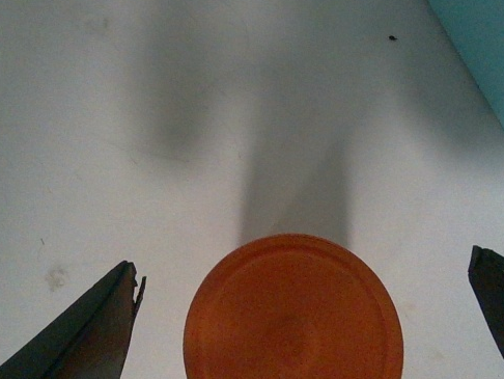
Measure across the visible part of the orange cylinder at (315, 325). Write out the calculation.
True span ~ 4.4 cm
Edges: (186, 325), (400, 325)
Apparent span = 400 - 186 = 214 px
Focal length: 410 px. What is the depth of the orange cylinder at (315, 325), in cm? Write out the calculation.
Depth = focal length * true span / apparent span = 410 * 4.4 / 214 = 8.4 cm
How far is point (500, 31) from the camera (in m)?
0.143
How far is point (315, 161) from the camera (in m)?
0.171
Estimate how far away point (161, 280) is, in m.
0.164
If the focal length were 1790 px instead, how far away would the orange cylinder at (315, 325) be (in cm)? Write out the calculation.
Depth = focal length * true span / apparent span = 1790 * 4.4 / 214 = 36.8 cm
